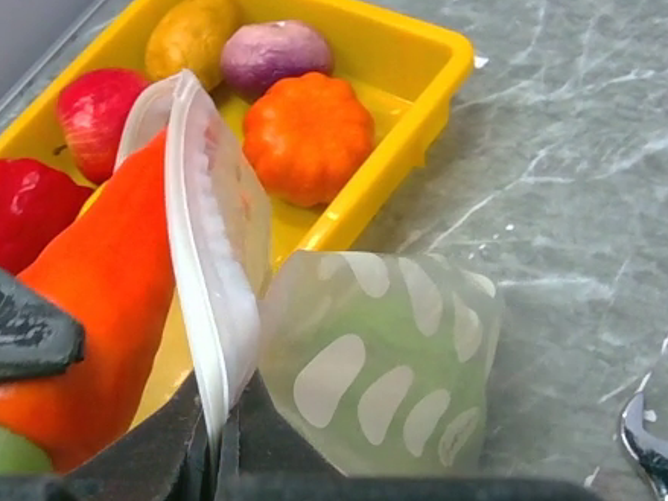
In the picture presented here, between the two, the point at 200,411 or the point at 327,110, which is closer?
the point at 200,411

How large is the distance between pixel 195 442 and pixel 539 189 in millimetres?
366

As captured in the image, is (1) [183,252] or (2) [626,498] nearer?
(1) [183,252]

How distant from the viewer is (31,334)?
126 millimetres

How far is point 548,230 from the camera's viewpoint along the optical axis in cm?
40.7

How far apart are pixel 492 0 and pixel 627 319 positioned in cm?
26.0

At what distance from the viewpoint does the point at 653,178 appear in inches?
16.29

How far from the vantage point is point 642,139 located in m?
0.429

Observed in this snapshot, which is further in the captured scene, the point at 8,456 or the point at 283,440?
the point at 8,456

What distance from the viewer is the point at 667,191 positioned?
0.409 m

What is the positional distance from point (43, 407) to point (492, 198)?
34.2cm

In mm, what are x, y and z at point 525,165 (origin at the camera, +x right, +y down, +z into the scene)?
(118, -52, 432)

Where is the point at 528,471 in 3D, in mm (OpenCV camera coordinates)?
(97, 111, 340)

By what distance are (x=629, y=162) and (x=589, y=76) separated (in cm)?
7.1

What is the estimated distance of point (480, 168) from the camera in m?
0.436

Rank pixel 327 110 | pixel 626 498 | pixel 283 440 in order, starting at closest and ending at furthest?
1. pixel 283 440
2. pixel 626 498
3. pixel 327 110

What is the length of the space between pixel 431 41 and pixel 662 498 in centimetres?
27.4

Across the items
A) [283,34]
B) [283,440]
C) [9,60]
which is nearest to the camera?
[283,440]

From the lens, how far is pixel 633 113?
0.439 metres

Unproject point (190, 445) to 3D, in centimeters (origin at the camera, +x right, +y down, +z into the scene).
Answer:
(-2.0, 2.7, 8.9)

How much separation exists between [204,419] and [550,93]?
0.411 m

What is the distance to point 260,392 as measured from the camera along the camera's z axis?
11.5 cm

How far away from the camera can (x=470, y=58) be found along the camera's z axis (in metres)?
0.401
